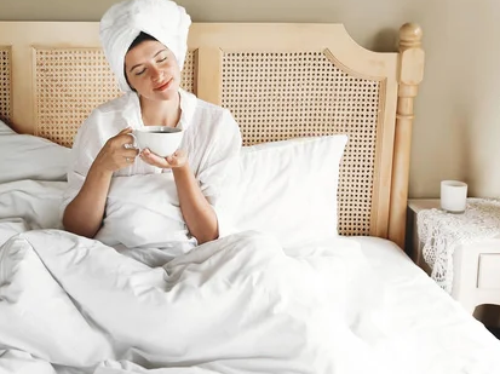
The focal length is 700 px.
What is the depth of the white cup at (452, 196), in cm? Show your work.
Edge pixels: (454, 179), (454, 213)
True span ≈ 10.6 cm
Apparent span = 213 - 179 = 34 px
Distance from the camera = focal length × true span / apparent span = 700 × 10.6 / 34 = 218.2 cm
